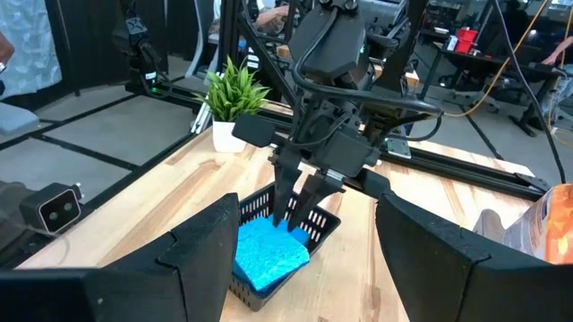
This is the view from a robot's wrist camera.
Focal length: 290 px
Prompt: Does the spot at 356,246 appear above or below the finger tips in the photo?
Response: below

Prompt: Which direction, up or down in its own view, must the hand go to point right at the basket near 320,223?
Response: down

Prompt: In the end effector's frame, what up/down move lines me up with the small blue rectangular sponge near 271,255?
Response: down: 14.5 cm

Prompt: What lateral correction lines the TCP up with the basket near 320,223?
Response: right: 3.6 cm

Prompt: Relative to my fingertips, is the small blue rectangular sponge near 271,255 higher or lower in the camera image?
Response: lower

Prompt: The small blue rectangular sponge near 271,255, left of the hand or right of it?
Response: left

